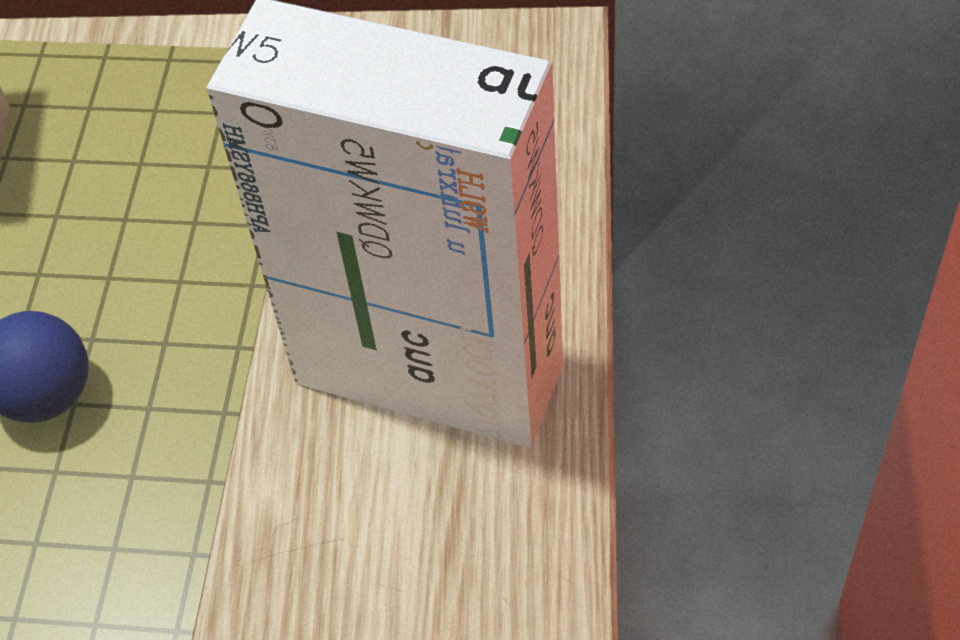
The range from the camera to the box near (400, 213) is 47.7cm.
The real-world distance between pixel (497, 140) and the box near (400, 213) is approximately 4.9cm.
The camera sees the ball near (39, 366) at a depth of 56.1cm.
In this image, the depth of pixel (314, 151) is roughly 46.6cm.
